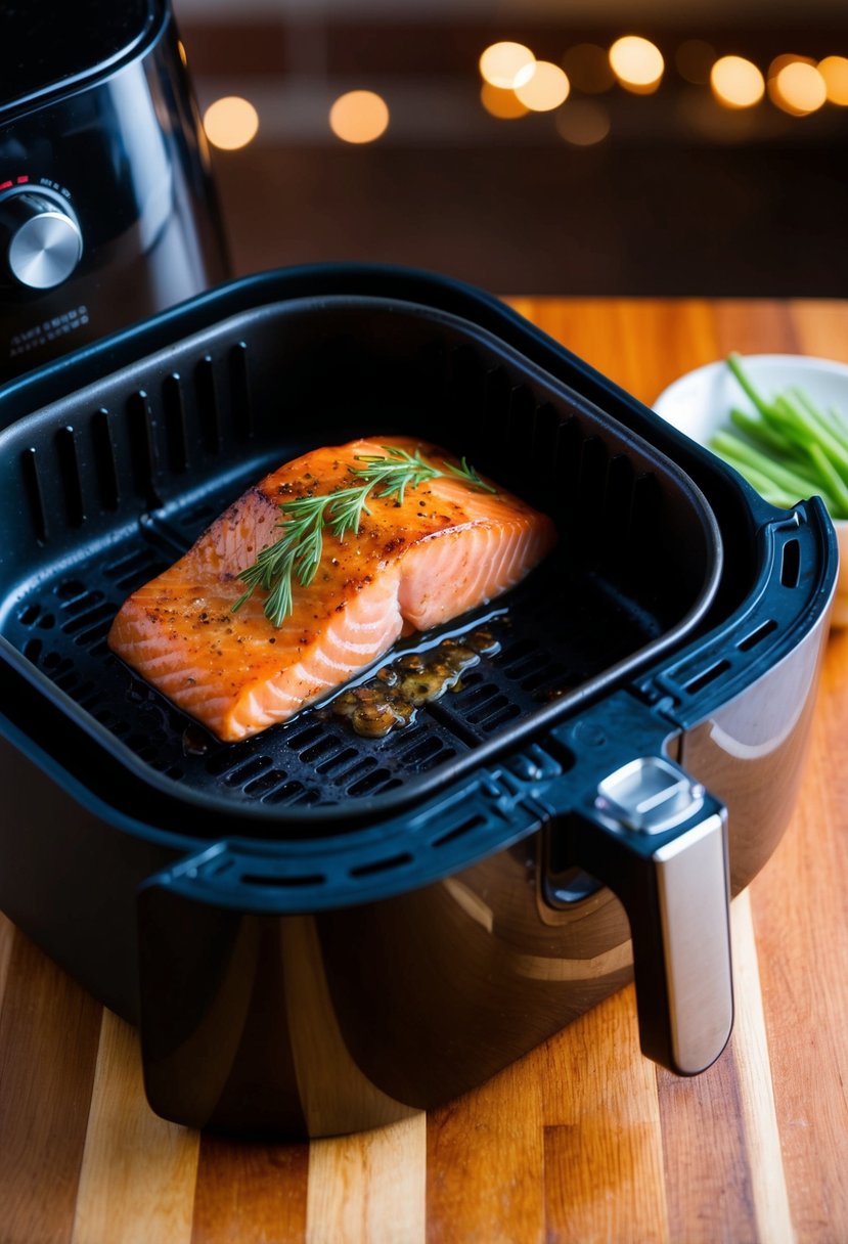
### What distance is the air fryer basket handle located at (667, 904) from the camera at? In inches, please. No need to be exact.
24 inches

### What distance is the salmon fillet located at (340, 597) from the camera at? In inches, please. No need to be exact.
28 inches

### What distance is the rosemary sprig located at (340, 520) from the camera at? In inches, please. No need to be exact.
29 inches

### What distance is the surface at (313, 957) from the camera at? In inches, please. No need to be exact.
24 inches

### What distance is the surface at (524, 373) from the camera at? In inches, please. No need to be exact.
30 inches

### What distance is the surface at (485, 1038) from the camera at? In inches, please. No need to be exact.
26 inches

